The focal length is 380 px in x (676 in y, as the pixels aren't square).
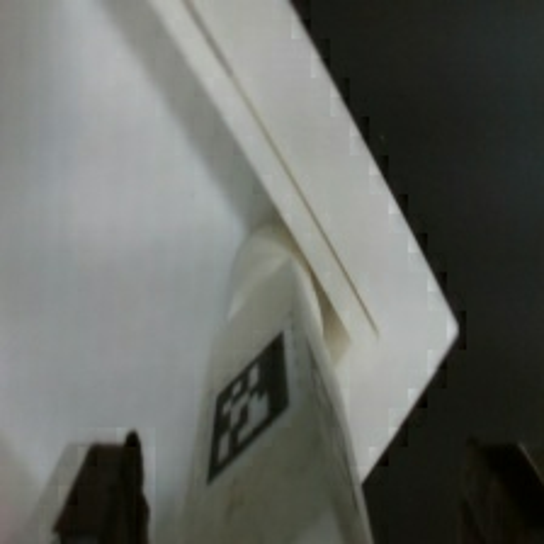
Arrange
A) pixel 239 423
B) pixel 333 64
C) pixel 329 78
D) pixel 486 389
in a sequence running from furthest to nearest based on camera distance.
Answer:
pixel 486 389 > pixel 333 64 > pixel 329 78 > pixel 239 423

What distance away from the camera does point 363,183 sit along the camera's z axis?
0.407ft

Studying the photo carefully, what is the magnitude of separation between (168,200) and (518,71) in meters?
0.139

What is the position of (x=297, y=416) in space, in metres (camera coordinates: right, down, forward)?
(0.004, 0.016, 0.075)

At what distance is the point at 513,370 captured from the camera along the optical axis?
0.565ft

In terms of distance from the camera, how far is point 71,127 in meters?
0.141

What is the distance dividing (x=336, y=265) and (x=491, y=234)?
0.253 ft

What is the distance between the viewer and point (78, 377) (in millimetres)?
157

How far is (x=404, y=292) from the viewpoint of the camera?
0.433 ft

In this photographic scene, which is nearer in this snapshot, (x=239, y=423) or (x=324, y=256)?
(x=239, y=423)

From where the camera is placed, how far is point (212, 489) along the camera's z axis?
7.9cm

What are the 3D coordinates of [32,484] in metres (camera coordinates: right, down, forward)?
(-0.104, 0.052, 0.164)

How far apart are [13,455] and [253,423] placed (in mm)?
134

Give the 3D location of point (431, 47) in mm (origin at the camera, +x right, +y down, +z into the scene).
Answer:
(59, -47, 146)

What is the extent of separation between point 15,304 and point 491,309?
7.71 inches

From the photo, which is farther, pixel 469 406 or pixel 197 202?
pixel 469 406

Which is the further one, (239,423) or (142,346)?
(142,346)

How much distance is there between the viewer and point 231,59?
0.115 meters

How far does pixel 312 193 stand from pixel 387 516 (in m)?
0.106

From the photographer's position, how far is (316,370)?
3.04 inches

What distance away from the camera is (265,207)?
0.491 feet

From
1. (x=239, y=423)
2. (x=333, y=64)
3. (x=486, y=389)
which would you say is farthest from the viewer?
(x=486, y=389)
